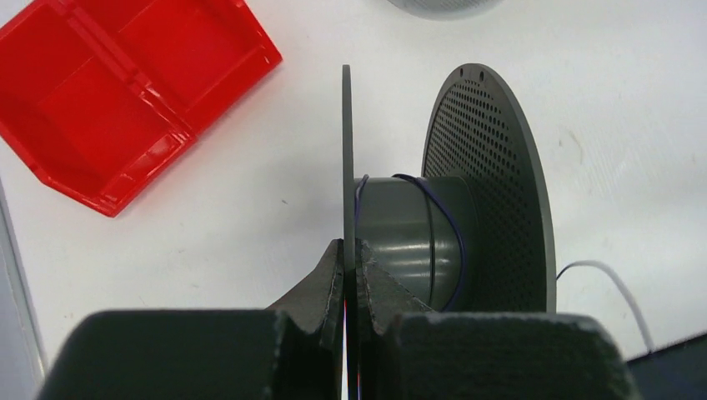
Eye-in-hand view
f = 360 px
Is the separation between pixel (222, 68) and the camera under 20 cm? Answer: No.
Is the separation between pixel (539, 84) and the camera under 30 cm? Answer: No.
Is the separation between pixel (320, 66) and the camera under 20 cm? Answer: No.
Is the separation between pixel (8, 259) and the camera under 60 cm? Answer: Yes.
